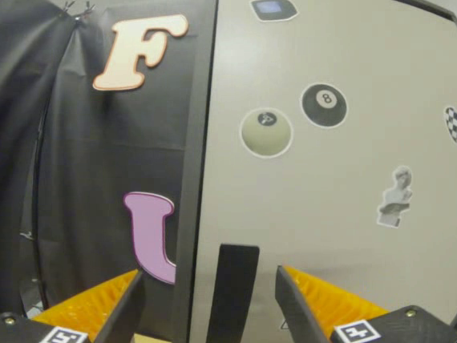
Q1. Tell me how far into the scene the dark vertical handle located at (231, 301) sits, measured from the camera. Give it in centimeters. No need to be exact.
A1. 20 centimeters

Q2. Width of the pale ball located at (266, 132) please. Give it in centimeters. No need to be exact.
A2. 4 centimeters

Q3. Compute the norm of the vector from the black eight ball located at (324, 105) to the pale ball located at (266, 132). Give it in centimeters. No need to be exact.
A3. 6 centimeters

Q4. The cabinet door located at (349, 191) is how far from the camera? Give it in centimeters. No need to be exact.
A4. 20 centimeters

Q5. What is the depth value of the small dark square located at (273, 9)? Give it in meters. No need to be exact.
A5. 0.23 meters

